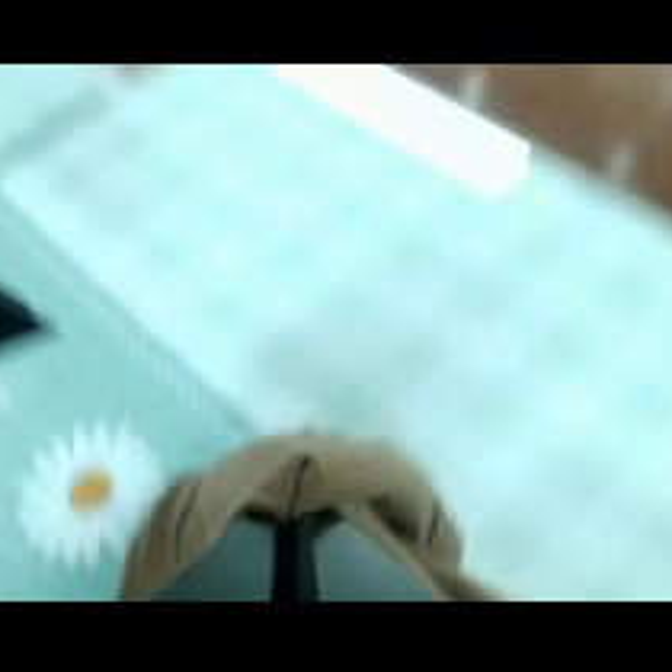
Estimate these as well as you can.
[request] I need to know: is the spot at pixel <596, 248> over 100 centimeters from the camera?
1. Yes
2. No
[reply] 2. No
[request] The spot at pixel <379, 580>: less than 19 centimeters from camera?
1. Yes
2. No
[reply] 1. Yes
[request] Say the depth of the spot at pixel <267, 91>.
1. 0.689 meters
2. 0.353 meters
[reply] 1. 0.689 meters
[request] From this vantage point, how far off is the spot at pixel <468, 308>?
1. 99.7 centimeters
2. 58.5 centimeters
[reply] 2. 58.5 centimeters
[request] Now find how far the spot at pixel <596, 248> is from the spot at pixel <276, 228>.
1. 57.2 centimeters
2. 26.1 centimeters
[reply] 2. 26.1 centimeters
